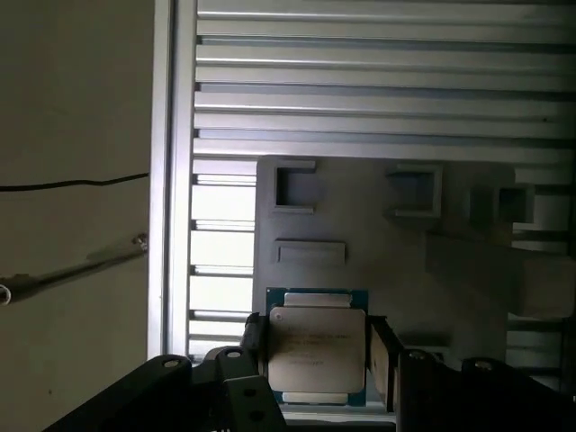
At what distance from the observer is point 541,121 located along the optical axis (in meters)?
0.298

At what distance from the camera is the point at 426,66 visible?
29.9 centimetres

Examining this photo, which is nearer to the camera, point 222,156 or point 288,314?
point 288,314

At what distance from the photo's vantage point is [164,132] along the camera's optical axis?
0.998ft

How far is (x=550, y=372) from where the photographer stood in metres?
0.305

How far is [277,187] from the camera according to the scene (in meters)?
0.272

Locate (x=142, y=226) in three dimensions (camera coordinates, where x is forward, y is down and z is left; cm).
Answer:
(113.2, 1.9, 46.7)

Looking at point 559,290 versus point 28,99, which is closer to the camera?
point 559,290

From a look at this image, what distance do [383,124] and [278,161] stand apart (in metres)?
0.104

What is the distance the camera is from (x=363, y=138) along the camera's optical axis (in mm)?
303

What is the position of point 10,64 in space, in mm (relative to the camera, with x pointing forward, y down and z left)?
(1120, -496, 886)

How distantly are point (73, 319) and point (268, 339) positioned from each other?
4.094 ft

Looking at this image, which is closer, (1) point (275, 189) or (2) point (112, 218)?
(1) point (275, 189)

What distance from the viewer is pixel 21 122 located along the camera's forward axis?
3.687 ft

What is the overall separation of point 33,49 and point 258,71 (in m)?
1.206

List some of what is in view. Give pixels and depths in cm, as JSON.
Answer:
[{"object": "grey fixture plate", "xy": [360, 261], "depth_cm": 30.0}, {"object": "cpu", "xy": [317, 346], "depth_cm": 15.4}]

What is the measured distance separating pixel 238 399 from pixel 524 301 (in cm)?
14.1

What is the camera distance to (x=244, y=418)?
81 mm
